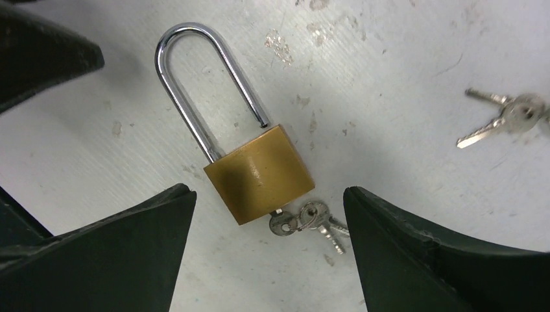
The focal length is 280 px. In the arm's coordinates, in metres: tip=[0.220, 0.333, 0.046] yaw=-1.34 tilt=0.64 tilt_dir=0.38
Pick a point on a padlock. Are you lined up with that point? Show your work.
Padlock: pixel (260, 178)
Spot straight below the gripper: (271, 176)
Error right in the image ≈ -0.007 m
Error up in the image ≈ 0.000 m
Image right, in the arm's axes = (cos(yaw), sin(yaw)) = (cos(-1.34), sin(-1.34)) = (0.229, -0.973)
Image up, in the arm's axes = (-sin(yaw), cos(yaw)) = (0.973, 0.229)
Move = error right × image right + error up × image up = -0.007 × (0.229, -0.973) + 0.000 × (0.973, 0.229) = (-0.002, 0.007) m
New position = tip + move = (0.220, 0.333) + (-0.002, 0.007) = (0.218, 0.340) m
Distance to move = √((-0.002)² + 0.007²) = 0.007 m
Lined up (within 0.02 m)? 0.007 < 0.02, so yes
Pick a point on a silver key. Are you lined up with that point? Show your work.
Silver key: pixel (316, 217)
Spot straight below the gripper: (271, 176)
Error right in the image ≈ 0.028 m
Error up in the image ≈ -0.032 m
Image right, in the arm's axes = (cos(yaw), sin(yaw)) = (cos(-1.34), sin(-1.34)) = (0.229, -0.973)
Image up, in the arm's axes = (-sin(yaw), cos(yaw)) = (0.973, 0.229)
Move = error right × image right + error up × image up = 0.028 × (0.229, -0.973) + (-0.032) × (0.973, 0.229) = (-0.025, -0.035) m
New position = tip + move = (0.220, 0.333) + (-0.025, -0.035) = (0.195, 0.298) m
Distance to move = √((-0.025)² + (-0.035)²) = 0.043 m
Lined up (within 0.02 m)? 0.043 ≥ 0.02, so no
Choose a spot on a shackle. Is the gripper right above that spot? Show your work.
Shackle: pixel (184, 28)
Spot straight below the gripper: (271, 176)
Error right in the image ≈ -0.056 m
Error up in the image ≈ 0.087 m
Image right, in the arm's axes = (cos(yaw), sin(yaw)) = (cos(-1.34), sin(-1.34)) = (0.229, -0.973)
Image up, in the arm's axes = (-sin(yaw), cos(yaw)) = (0.973, 0.229)
Move = error right × image right + error up × image up = -0.056 × (0.229, -0.973) + 0.087 × (0.973, 0.229) = (0.072, 0.074) m
New position = tip + move = (0.220, 0.333) + (0.072, 0.074) = (0.292, 0.407) m
Distance to move = √(0.072² + 0.074²) = 0.103 m
Lined up (within 0.02 m)? 0.103 ≥ 0.02, so no
